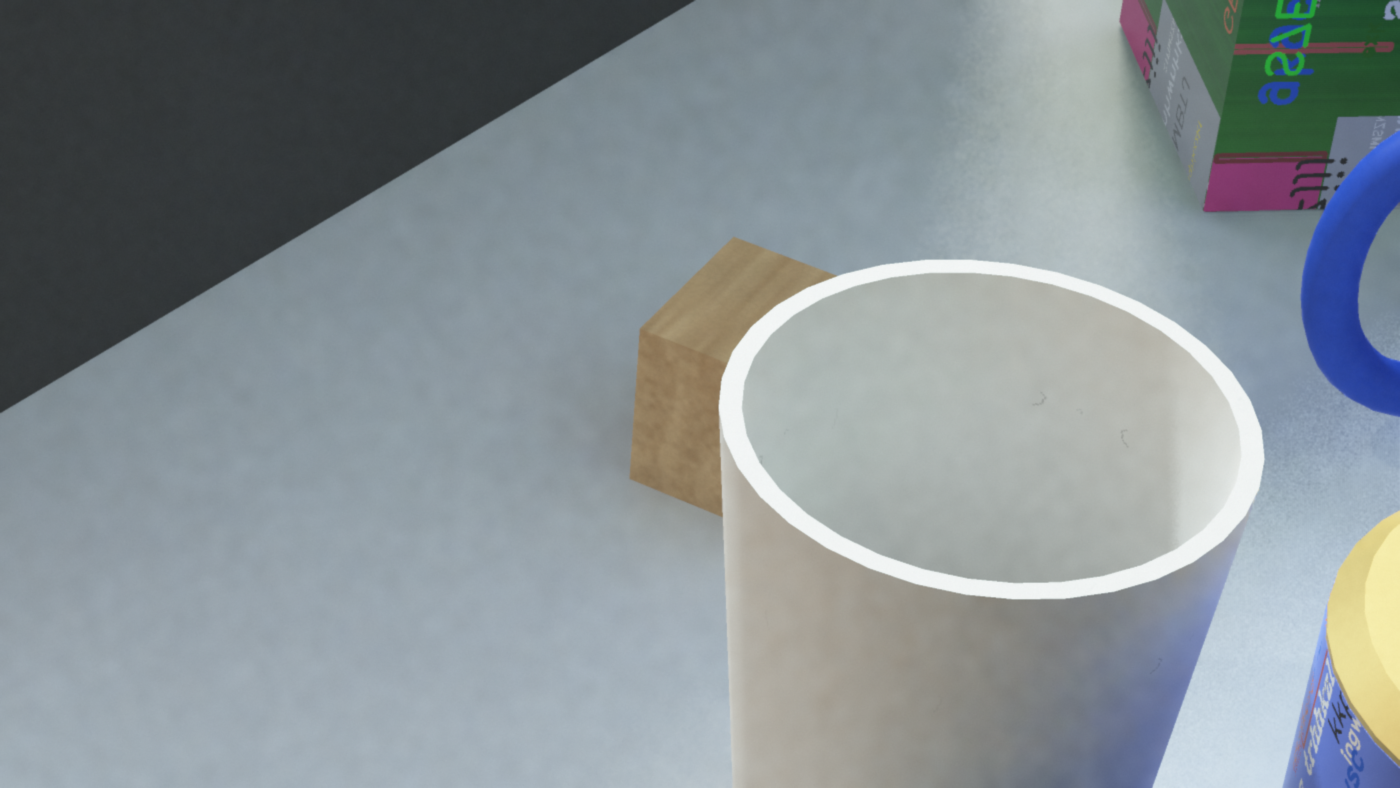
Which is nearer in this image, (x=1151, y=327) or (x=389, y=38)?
(x=1151, y=327)

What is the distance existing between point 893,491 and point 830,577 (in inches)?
2.62

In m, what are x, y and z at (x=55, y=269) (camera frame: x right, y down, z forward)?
(-0.117, -0.023, 0.601)

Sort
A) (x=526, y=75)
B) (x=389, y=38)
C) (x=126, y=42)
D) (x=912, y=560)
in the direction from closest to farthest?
(x=912, y=560)
(x=126, y=42)
(x=389, y=38)
(x=526, y=75)

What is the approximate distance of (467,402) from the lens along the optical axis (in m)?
0.618

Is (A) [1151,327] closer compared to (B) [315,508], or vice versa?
(A) [1151,327]

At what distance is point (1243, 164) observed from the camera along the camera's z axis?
677mm

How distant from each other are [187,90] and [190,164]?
0.016m

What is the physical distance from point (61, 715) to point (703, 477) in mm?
122

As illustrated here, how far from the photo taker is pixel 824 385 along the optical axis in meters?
0.471

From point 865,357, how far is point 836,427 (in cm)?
1.1

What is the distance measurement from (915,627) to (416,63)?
0.274m

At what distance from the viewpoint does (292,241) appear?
2.149ft

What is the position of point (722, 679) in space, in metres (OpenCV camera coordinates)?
(0.004, 0.048, 0.563)

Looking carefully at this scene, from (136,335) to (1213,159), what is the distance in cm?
21.9

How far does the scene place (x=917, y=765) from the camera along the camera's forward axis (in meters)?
0.438

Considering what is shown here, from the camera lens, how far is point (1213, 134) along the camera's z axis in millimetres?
675

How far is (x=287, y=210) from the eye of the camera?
0.650 meters

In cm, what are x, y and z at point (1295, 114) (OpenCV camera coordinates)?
(12.0, -5.6, 67.1)

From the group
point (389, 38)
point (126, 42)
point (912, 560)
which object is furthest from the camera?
point (389, 38)

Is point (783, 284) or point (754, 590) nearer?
point (754, 590)

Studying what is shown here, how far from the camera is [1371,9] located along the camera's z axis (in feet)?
2.159

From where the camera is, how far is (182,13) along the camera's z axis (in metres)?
0.599
